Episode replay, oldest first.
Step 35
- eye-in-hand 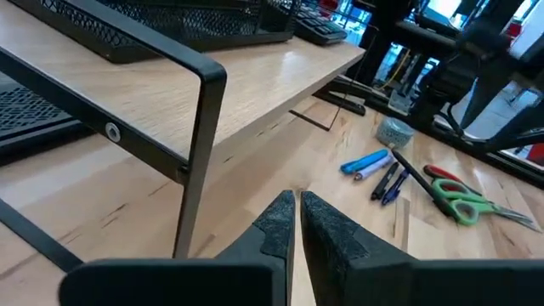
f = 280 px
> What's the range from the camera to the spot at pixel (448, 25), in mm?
862mm
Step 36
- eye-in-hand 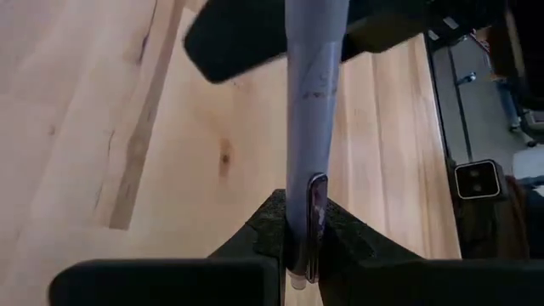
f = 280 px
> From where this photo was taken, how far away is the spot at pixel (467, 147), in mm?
1715mm
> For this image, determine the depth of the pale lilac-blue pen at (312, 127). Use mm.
53mm
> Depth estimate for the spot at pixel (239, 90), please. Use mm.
216mm
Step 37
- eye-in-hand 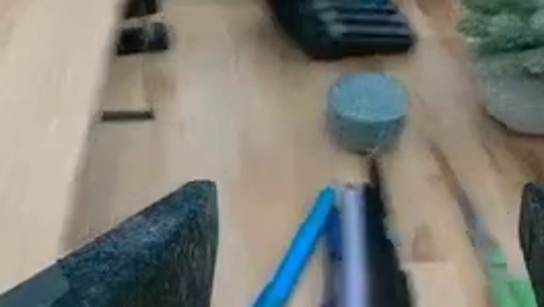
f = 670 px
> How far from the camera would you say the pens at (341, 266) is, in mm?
433mm
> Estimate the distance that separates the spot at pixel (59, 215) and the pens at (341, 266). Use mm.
212mm
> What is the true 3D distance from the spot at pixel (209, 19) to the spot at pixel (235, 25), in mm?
28mm
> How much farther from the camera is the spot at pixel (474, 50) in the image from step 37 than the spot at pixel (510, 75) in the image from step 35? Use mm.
199mm
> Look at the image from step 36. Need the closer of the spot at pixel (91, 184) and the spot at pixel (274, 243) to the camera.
the spot at pixel (274, 243)
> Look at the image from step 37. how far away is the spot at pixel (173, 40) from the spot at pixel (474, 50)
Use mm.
278mm
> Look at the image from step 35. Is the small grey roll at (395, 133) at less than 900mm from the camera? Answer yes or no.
yes
